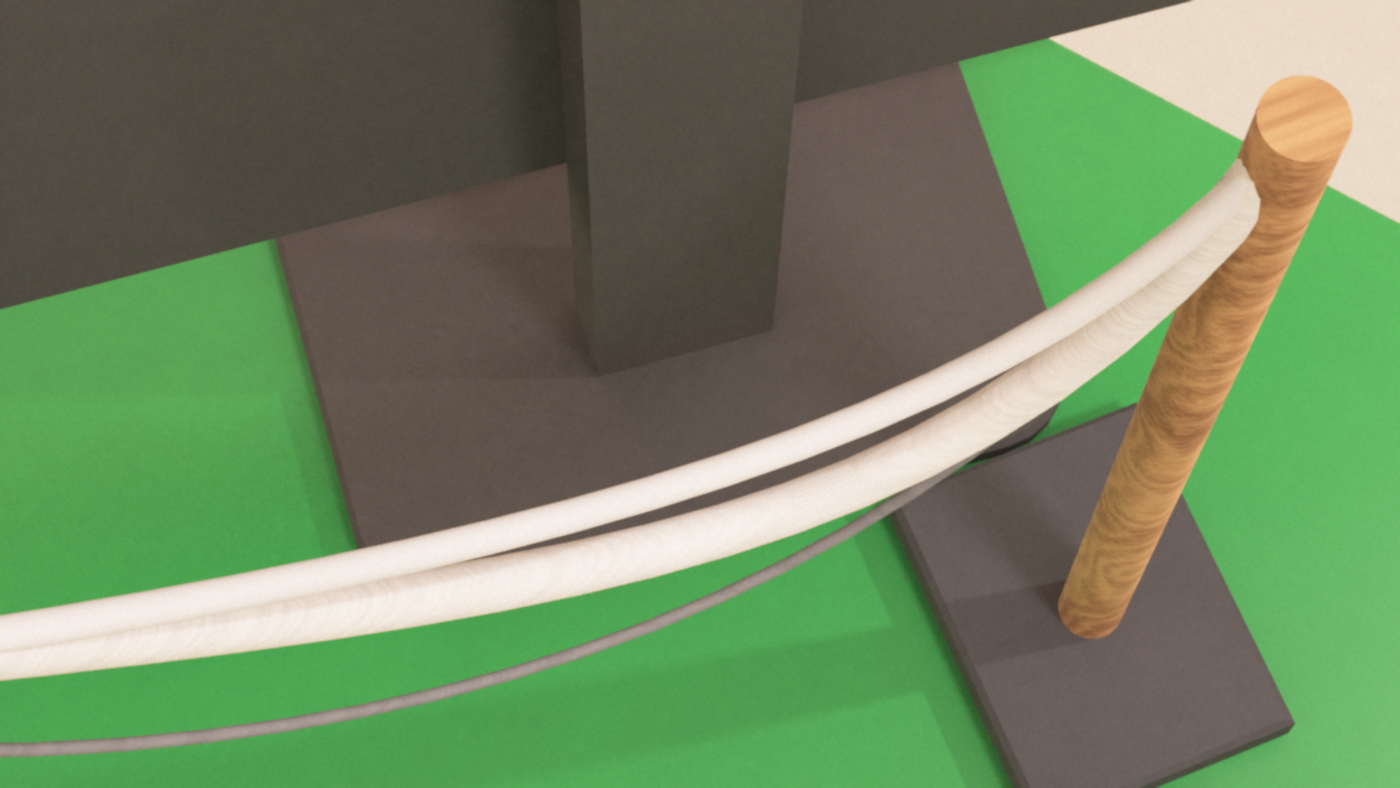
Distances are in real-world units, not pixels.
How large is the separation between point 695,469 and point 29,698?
0.330 m

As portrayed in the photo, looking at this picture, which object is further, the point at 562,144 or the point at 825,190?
the point at 825,190

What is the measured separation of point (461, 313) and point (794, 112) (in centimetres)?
12.2

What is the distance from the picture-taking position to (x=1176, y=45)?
2008mm

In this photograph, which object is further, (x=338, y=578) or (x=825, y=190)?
(x=825, y=190)

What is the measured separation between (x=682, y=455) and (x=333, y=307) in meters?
0.116

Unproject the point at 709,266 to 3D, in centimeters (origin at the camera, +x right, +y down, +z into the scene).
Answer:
(0.3, -3.6, 89.3)

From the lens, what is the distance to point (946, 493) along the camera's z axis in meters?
0.931

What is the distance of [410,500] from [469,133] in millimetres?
144

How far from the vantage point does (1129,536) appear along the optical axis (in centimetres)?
82.8

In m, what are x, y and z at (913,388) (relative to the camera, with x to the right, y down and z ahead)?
(0.046, -0.001, 0.672)

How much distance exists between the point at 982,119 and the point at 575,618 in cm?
20.7

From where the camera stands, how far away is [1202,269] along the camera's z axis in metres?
0.657

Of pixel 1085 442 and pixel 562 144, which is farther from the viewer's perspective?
pixel 1085 442

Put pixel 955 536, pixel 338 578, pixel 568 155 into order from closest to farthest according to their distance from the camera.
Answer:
pixel 338 578 → pixel 568 155 → pixel 955 536

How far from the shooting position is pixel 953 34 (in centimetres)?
86.2

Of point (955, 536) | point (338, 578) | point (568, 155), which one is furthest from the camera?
point (955, 536)

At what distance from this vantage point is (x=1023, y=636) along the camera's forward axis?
0.915 meters

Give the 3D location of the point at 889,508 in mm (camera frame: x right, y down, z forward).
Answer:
(45, 27, 741)

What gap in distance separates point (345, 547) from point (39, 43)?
251 mm

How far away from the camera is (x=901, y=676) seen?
92.6 cm

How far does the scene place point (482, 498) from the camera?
3.062 feet

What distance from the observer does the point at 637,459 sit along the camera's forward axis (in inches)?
36.95
